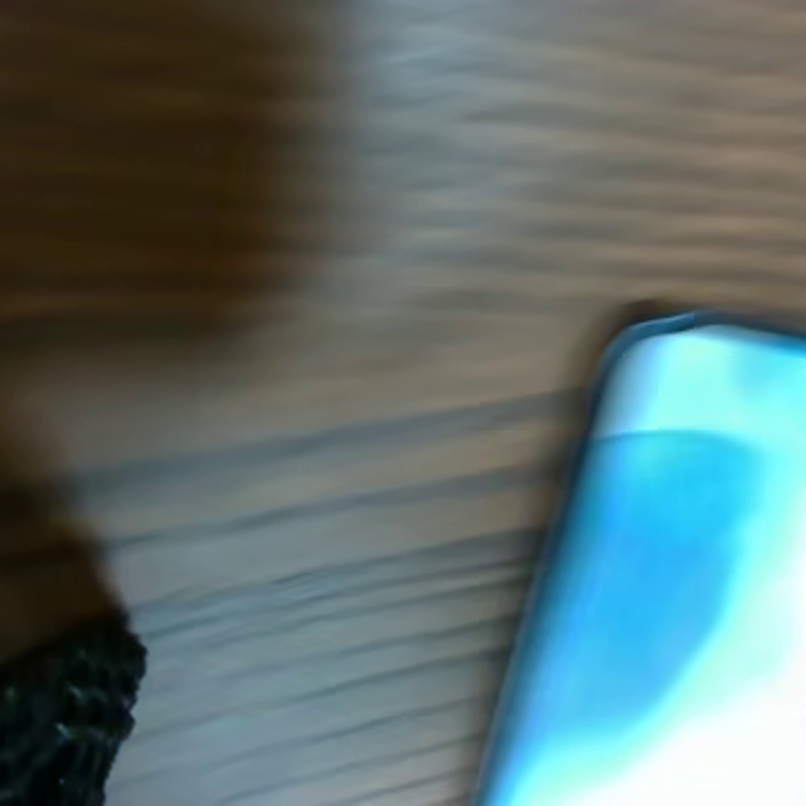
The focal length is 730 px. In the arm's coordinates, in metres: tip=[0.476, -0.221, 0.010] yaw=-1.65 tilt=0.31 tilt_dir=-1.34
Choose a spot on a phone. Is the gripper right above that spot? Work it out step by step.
Phone: at (795, 457)
Spot straight below the gripper: (442, 589)
Error right in the picture ≈ 0.055 m
Error up in the picture ≈ 0.018 m
Picture right, in the arm's axes = (cos(yaw), sin(yaw)) = (cos(-1.65), sin(-1.65)) = (-0.079, -0.997)
Picture up, in the arm's axes = (-sin(yaw), cos(yaw)) = (0.997, -0.079)
Move = error right · picture right + error up · picture up = 0.055 · (-0.079, -0.997) + 0.018 · (0.997, -0.079) = (0.014, -0.056) m
Goal = tip + move = (0.476, -0.221) + (0.014, -0.056) = (0.490, -0.277) m
Length of the move = √(0.014² + (-0.056)²) = 0.058 m
Lined up (within 0.02 m)? 0.058 ≥ 0.02, so no
